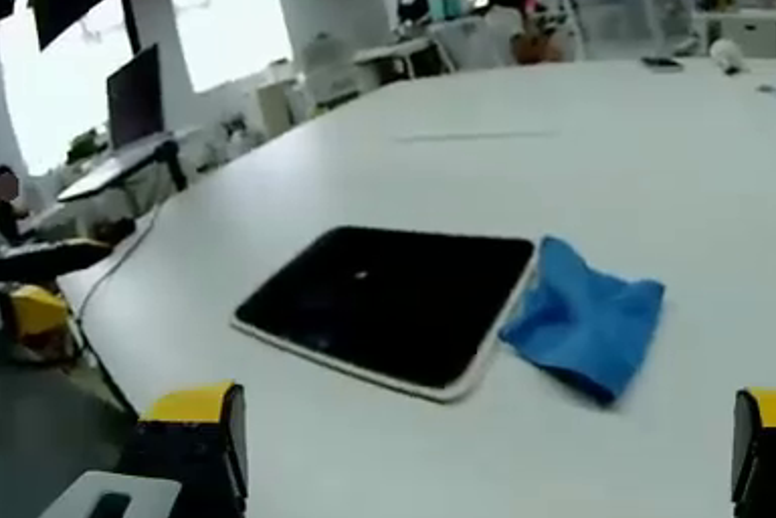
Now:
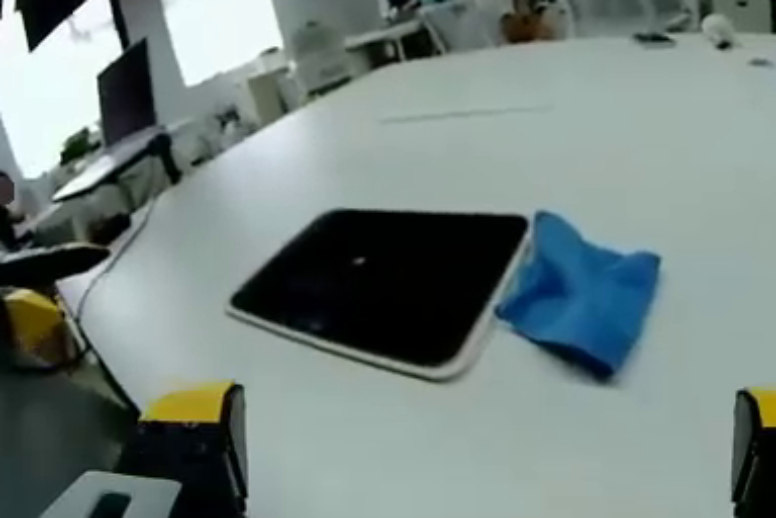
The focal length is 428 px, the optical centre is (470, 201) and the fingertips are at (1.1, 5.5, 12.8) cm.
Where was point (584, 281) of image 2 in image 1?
[588, 308]
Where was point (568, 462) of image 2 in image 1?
[569, 484]
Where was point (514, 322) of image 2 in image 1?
[517, 346]
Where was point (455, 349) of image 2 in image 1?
[460, 370]
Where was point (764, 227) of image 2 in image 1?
[768, 255]
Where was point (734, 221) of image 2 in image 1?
[738, 249]
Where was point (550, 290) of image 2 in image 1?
[555, 316]
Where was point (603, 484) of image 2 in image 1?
[602, 506]
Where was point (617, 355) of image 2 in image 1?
[619, 381]
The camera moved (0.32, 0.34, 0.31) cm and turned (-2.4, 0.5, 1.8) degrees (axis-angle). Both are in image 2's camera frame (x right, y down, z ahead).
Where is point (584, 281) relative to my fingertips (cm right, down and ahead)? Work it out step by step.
Same point in image 1: (588, 308)
Lens distortion: small
Without the rotation = (588, 308) rotated by (2.4, -0.5, -1.8) degrees = (586, 285)
Parallax in y = 285 - 281 = 4 px, too small to triangulate
Depth ≈ 22.9 cm
Right of the camera ≈ 6.3 cm
Down from the camera ≈ 4.4 cm
From the fingertips = (right, down, depth) - fingertips = (6.3, 4.4, 22.9) - (1.1, 5.5, 12.8) = (5.2, -1.1, 10.1) cm
Between the fingers? no
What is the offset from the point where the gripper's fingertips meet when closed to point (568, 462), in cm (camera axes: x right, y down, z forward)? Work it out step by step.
Same point in image 1: (569, 484)
Lens distortion: too large to triangulate
Depth ≈ 16.2 cm
Right of the camera ≈ 4.4 cm
Down from the camera ≈ 11.6 cm
From the fingertips = (right, down, depth) - fingertips = (4.4, 11.6, 16.2) - (1.1, 5.5, 12.8) = (3.3, 6.1, 3.4) cm
Between the fingers? no
